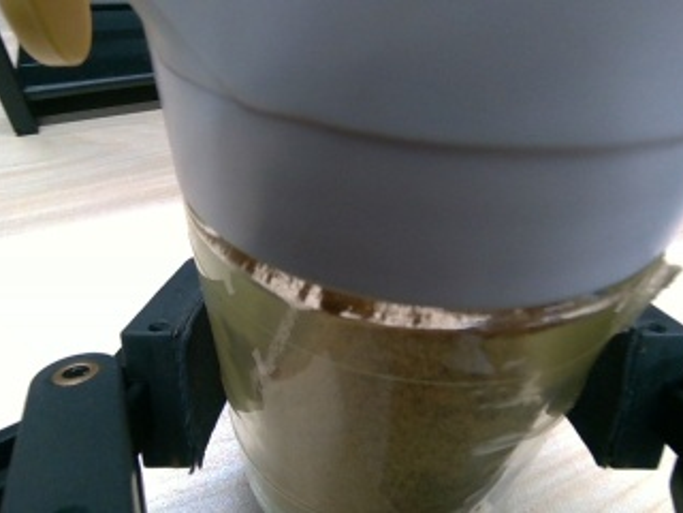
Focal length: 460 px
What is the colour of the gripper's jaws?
Black
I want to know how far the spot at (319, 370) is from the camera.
about 6.0 cm
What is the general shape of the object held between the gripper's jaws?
The object is rounded and roughly cylindrical, narrowing towards the bottom.
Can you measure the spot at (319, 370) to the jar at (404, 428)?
about 1.5 cm
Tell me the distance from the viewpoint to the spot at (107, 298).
about 18.8 cm
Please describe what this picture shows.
A gripper holds a container with a smooth grey upper part and a clear, brownish lower part above a pale wood-grain surface.
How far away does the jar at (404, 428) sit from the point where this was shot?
about 6.4 cm
